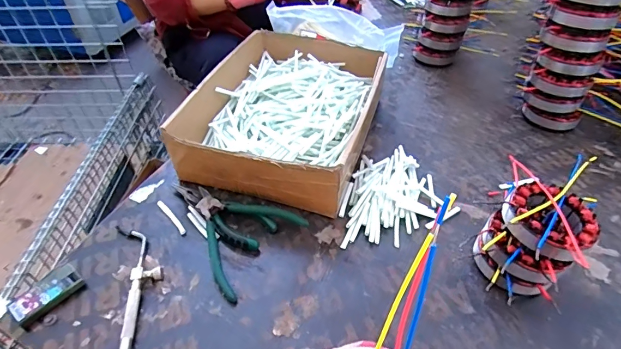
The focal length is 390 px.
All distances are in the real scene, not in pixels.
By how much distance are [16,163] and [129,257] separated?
108.2cm

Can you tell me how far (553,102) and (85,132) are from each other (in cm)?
133.3

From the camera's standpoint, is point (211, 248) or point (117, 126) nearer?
point (211, 248)

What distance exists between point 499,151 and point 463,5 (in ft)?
0.964

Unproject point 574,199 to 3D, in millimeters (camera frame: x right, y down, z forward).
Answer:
(280, 27, 403)

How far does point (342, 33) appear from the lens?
26.13 inches

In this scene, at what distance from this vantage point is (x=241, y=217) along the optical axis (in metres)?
0.501

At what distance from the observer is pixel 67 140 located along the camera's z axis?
1316 mm

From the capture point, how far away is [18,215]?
107.7 centimetres

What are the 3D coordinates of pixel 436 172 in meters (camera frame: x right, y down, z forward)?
(0.187, -0.003, 0.568)

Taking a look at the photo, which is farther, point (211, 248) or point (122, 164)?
point (122, 164)

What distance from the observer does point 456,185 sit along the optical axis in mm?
547

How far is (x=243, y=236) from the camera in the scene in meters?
0.469

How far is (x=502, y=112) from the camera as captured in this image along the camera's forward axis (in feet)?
2.230

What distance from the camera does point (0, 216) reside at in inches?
43.44

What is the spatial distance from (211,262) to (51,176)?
1.023 meters

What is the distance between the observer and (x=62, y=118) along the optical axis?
1.270m

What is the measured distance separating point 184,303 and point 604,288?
0.469 metres

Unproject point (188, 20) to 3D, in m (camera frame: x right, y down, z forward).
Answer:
(-0.275, -0.348, 0.882)

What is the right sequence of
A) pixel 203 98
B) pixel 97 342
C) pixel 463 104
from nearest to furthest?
pixel 97 342, pixel 203 98, pixel 463 104

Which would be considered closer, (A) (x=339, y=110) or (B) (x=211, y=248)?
(B) (x=211, y=248)

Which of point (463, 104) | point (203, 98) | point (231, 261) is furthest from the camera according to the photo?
point (463, 104)

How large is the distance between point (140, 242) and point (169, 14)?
700mm
